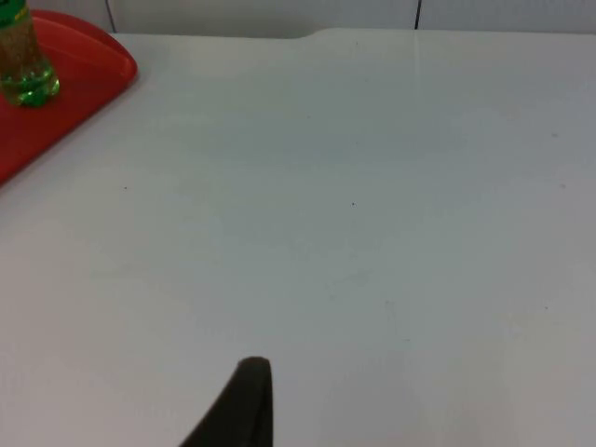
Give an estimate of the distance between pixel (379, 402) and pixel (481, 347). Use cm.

9.1

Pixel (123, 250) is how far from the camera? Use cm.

49.7

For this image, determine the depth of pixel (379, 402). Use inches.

15.8

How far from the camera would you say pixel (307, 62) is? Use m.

0.682

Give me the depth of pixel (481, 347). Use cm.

42.8

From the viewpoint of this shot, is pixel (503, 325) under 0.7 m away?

yes

